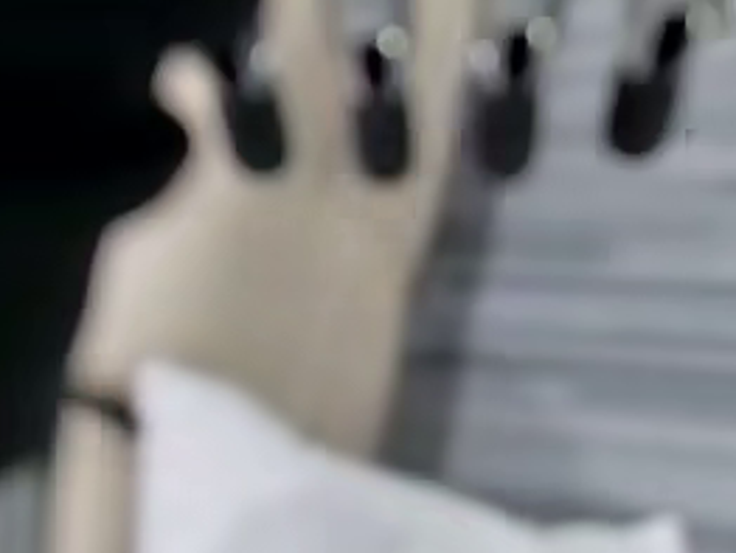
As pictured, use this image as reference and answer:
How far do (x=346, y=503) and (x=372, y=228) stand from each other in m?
0.24

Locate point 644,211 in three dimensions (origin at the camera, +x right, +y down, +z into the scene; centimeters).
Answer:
(22.3, -5.2, 69.5)

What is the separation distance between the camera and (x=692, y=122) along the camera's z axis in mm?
716

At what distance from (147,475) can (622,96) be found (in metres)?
0.30

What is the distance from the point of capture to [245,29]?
7.2 cm

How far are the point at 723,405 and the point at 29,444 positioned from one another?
610 millimetres

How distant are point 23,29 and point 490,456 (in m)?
0.62

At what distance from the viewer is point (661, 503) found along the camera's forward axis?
585mm

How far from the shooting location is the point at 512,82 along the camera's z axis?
0.15m

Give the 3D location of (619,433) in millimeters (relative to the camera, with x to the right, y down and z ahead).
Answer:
(181, 113, 619)

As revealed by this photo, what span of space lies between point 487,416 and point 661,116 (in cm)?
54.6

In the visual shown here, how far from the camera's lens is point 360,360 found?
0.60 metres

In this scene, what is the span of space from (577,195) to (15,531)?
2.282 ft

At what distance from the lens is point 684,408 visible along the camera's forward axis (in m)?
0.61

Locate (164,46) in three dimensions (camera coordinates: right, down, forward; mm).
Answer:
(-14, -16, 64)

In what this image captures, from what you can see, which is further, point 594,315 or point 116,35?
point 594,315

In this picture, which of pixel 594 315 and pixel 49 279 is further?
pixel 594 315

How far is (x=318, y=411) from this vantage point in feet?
1.81

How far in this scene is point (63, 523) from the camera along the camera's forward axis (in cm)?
38.9

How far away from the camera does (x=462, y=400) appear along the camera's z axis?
0.68 meters
